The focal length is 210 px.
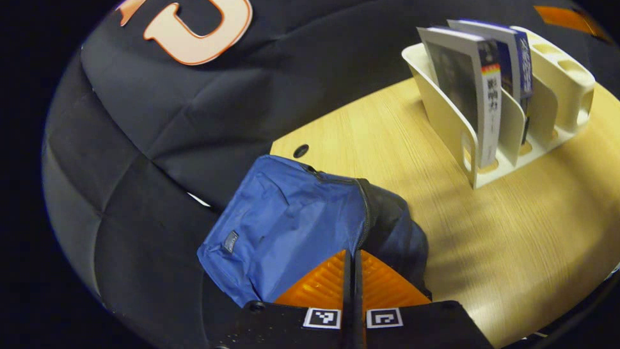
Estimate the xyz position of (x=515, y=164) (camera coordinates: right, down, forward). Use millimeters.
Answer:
(328, -16, 205)

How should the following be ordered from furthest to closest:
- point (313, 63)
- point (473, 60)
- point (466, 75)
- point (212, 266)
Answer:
point (313, 63) → point (212, 266) → point (466, 75) → point (473, 60)

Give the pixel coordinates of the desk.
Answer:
(514,241)

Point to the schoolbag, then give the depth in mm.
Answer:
(287, 222), 344 mm

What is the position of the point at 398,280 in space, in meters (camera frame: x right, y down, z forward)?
(0.046, 0.068, 0.092)

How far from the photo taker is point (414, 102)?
0.46 metres

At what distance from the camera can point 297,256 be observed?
0.966 ft

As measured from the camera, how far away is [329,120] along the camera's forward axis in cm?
63.9

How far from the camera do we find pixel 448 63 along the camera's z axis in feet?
0.65

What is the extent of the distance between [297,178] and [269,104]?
36.2 centimetres

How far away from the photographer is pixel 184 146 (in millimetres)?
629

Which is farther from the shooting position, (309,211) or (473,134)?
(309,211)

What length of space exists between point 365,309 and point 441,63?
1.151ft

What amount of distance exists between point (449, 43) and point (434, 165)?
9.93 inches

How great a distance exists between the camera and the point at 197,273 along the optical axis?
563mm

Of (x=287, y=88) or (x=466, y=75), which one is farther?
(x=287, y=88)

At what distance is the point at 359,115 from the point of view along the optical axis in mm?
563

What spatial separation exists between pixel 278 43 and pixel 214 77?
8.45 inches

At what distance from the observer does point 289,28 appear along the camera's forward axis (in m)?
0.38
